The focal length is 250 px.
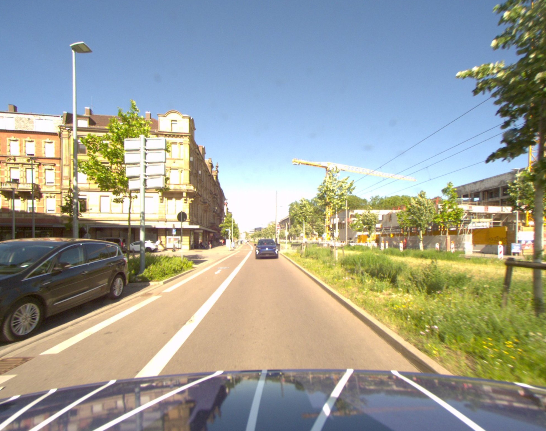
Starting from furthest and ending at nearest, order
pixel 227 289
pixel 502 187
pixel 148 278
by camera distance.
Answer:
pixel 502 187 > pixel 148 278 > pixel 227 289

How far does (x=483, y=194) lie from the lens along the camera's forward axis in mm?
62115

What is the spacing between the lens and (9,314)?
3624 millimetres

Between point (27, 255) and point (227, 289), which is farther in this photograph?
point (227, 289)

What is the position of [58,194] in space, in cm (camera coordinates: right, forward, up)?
(-2829, 3282, 266)

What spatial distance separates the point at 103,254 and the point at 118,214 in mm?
33395

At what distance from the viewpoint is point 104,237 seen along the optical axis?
108 ft

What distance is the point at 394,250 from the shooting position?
950 inches

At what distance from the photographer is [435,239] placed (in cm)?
3481

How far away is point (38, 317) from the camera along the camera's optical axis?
4.08 m

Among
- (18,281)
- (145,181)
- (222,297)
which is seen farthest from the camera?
(145,181)

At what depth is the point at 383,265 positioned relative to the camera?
38.2 feet

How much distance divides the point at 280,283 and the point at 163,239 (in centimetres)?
2948

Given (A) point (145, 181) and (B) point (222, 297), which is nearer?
(B) point (222, 297)

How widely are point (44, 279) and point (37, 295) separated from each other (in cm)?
36

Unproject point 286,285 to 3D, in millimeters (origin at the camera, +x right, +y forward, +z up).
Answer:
(461, 8832, -2522)

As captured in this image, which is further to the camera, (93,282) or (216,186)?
(216,186)

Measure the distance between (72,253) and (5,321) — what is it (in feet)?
6.46

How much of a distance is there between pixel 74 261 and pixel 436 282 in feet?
27.1

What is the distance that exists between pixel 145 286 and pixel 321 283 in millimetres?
6259

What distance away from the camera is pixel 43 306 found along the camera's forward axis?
13.7 feet

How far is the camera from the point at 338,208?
1325cm

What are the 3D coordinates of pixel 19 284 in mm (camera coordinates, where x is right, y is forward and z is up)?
(-4138, 3888, -1132)
